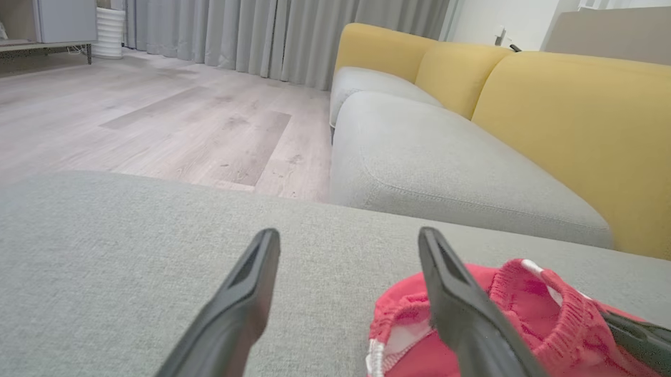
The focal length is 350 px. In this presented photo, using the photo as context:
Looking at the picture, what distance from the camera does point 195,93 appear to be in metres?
2.343

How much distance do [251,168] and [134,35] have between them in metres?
2.803

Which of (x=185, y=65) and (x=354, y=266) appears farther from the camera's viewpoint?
(x=185, y=65)

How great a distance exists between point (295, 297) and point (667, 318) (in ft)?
1.174

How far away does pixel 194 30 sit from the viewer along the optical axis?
3.347 meters

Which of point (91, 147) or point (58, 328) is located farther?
point (91, 147)

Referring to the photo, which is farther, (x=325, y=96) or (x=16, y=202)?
(x=325, y=96)

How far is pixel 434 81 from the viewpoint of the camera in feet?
7.228

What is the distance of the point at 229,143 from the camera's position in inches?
63.10

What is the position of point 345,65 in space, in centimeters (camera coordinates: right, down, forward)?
(8.1, -99.6, 290.9)

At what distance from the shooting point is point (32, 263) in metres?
0.238

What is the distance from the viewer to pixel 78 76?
2.111 metres

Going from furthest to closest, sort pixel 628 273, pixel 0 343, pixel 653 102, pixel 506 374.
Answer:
pixel 653 102 → pixel 628 273 → pixel 0 343 → pixel 506 374

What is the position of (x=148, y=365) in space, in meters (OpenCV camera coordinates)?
(-0.100, 0.095, 0.181)

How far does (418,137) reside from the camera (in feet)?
2.872

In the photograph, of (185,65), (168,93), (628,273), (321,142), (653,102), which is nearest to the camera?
(628,273)

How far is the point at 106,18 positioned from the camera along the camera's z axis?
262.2 cm

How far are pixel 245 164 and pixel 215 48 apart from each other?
2459mm

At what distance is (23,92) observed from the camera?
1665 millimetres

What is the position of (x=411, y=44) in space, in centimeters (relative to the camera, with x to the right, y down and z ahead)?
(57.0, -107.6, 265.9)

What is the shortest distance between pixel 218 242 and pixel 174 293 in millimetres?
70

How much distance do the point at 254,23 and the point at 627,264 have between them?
351.2 cm

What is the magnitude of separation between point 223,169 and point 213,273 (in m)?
1.140
